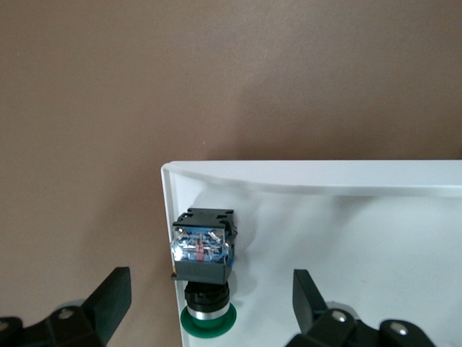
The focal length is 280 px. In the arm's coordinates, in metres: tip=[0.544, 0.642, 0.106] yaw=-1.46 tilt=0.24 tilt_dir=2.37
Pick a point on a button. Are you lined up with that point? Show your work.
Button: at (206, 252)
Spot straight below the gripper: (224, 250)
Offset right in the picture ≈ -0.012 m
Offset up in the picture ≈ -0.003 m
Picture right, in the arm's axes = (cos(yaw), sin(yaw)) = (cos(-1.46), sin(-1.46)) = (0.111, -0.994)
Picture up, in the arm's axes = (-sin(yaw), cos(yaw)) = (0.994, 0.111)
Move = offset right · picture right + offset up · picture up = -0.012 · (0.111, -0.994) + (-0.003) · (0.994, 0.111) = (-0.004, 0.012) m
Goal = tip + move = (0.544, 0.642) + (-0.004, 0.012) = (0.540, 0.654) m
Length of the move = √((-0.004)² + 0.012²) = 0.013 m
Lined up (within 0.02 m)? 0.013 < 0.02, so yes
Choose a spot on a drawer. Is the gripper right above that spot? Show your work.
Drawer: at (361, 216)
Spot straight below the gripper: (224, 250)
Offset right in the picture ≈ 0.095 m
Offset up in the picture ≈ 0.019 m
Picture right, in the arm's axes = (cos(yaw), sin(yaw)) = (cos(-1.46), sin(-1.46)) = (0.111, -0.994)
Picture up, in the arm's axes = (-sin(yaw), cos(yaw)) = (0.994, 0.111)
Move = offset right · picture right + offset up · picture up = 0.095 · (0.111, -0.994) + 0.019 · (0.994, 0.111) = (0.029, -0.092) m
Goal = tip + move = (0.544, 0.642) + (0.029, -0.092) = (0.573, 0.550) m
Length of the move = √(0.029² + (-0.092)²) = 0.096 m
Lined up (within 0.02 m)? 0.096 ≥ 0.02, so no
